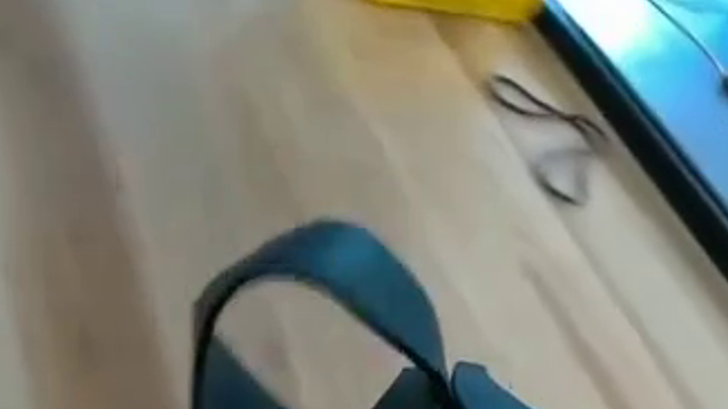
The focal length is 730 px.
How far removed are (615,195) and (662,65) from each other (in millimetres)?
2656

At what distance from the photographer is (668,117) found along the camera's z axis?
8.388 feet

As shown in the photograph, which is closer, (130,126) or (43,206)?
(43,206)

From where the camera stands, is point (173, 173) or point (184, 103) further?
point (184, 103)

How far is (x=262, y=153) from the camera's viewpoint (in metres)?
0.336

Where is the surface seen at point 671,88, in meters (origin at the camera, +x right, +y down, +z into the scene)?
(1.146, -0.429, 2.720)

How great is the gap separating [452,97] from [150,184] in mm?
198

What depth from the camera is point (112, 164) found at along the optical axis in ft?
0.978

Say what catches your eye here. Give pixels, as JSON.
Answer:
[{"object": "black rubber band", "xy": [300, 307]}]

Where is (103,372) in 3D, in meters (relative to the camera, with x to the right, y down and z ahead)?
(-0.085, 0.055, 0.234)

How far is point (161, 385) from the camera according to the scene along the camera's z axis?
0.238 m

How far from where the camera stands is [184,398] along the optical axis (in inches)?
9.38

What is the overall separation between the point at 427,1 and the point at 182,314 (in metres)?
0.295

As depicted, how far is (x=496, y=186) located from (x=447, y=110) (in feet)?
0.191

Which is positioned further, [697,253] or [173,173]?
[697,253]

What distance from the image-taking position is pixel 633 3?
3.156 m

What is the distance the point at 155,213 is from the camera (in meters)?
0.288

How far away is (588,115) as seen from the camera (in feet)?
1.559
